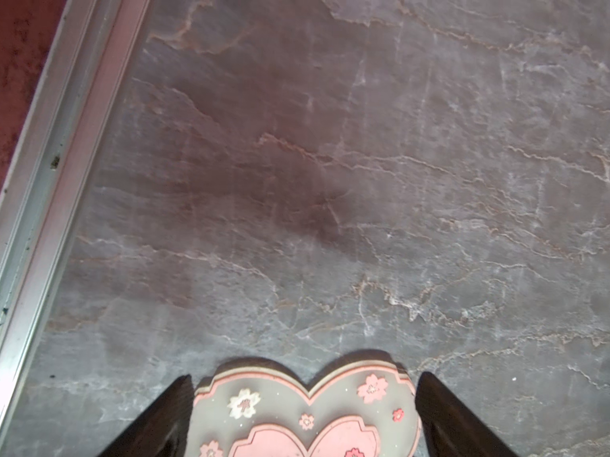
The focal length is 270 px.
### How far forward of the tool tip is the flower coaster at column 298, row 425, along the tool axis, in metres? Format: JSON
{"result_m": 0.018}

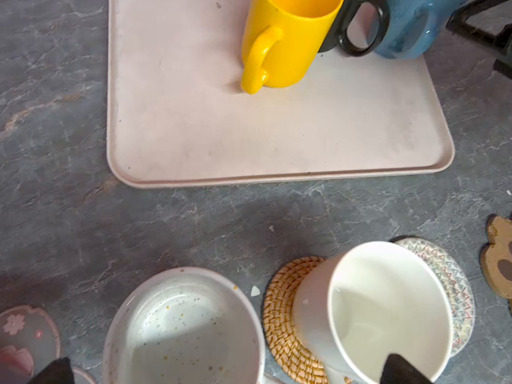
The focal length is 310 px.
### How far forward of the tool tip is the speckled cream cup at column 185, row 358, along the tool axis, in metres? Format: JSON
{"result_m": 0.110}

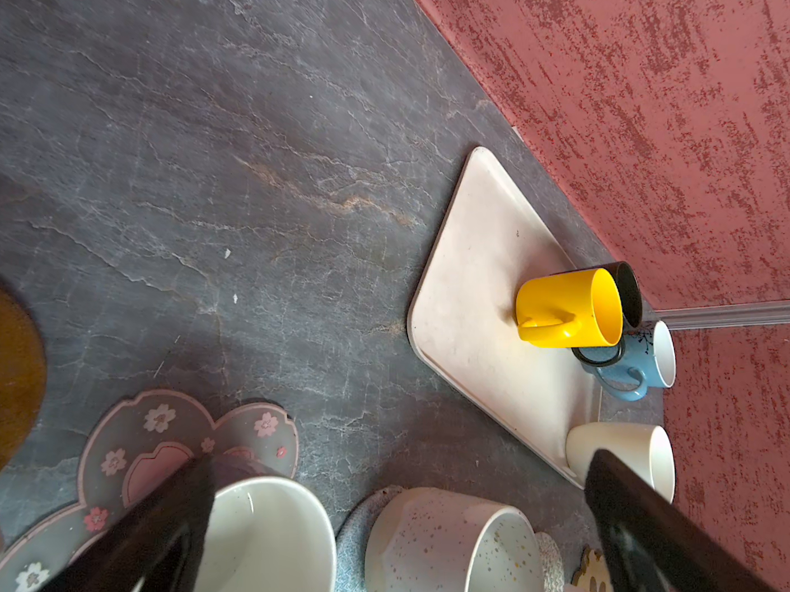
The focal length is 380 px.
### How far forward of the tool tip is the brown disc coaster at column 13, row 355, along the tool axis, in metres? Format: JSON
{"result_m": 0.078}

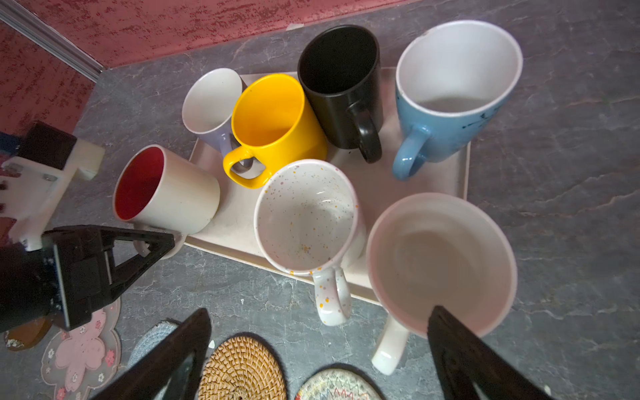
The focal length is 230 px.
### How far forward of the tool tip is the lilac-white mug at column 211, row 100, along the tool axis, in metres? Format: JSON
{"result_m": 0.265}

